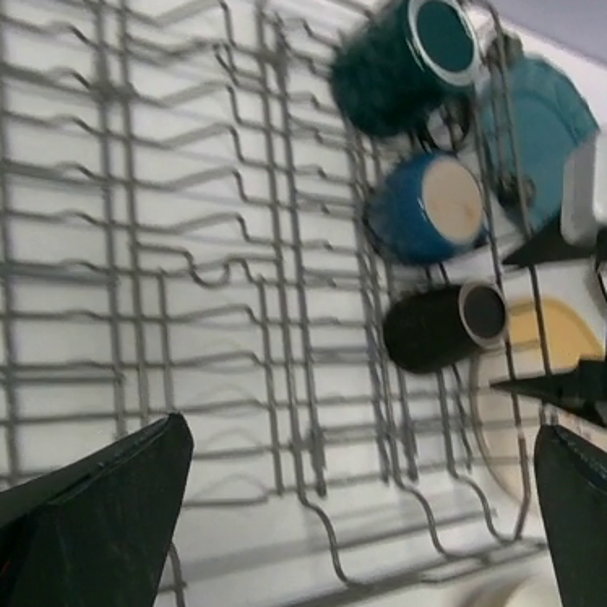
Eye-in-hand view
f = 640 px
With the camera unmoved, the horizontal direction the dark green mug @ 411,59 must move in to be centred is left.
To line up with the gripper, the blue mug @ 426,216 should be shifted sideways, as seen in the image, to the left.
